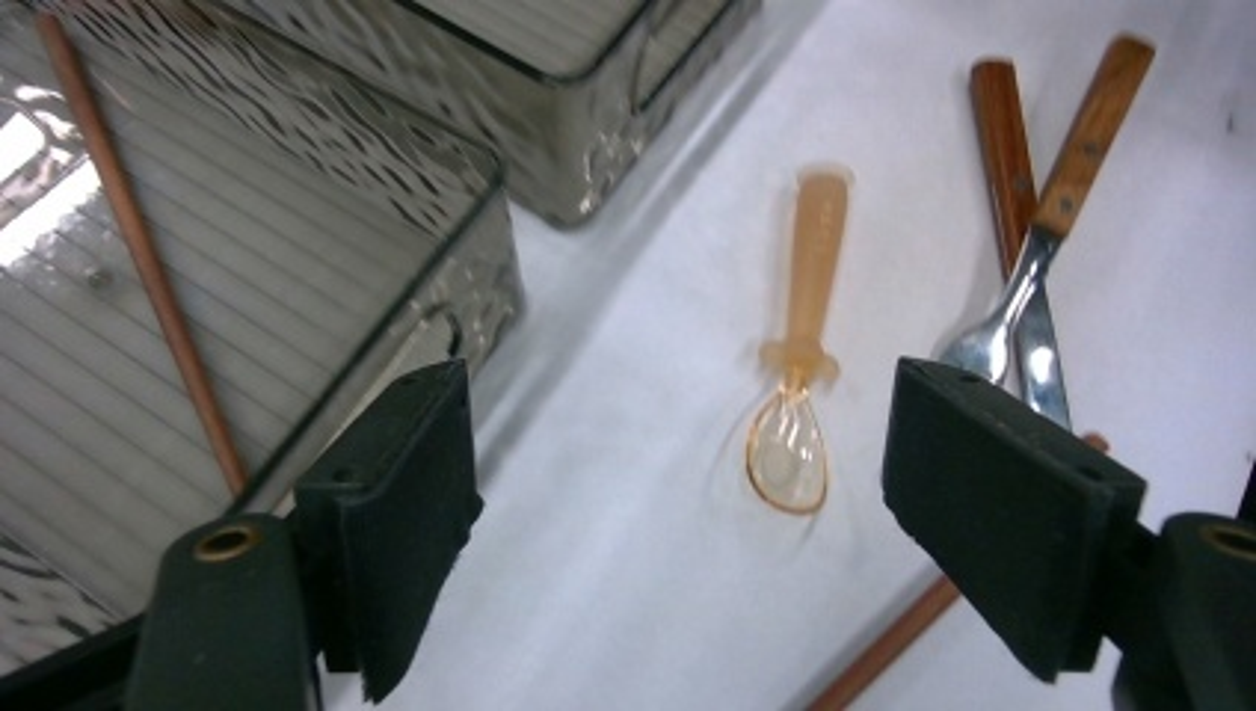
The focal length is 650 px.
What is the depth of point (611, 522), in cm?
20.3
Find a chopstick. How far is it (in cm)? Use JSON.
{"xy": [66, 66], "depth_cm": 24.4}
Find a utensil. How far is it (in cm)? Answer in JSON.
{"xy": [976, 351], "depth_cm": 22.9}
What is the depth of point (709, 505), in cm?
20.6
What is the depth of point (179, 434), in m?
0.204
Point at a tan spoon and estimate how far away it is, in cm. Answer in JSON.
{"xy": [786, 460], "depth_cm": 21.3}
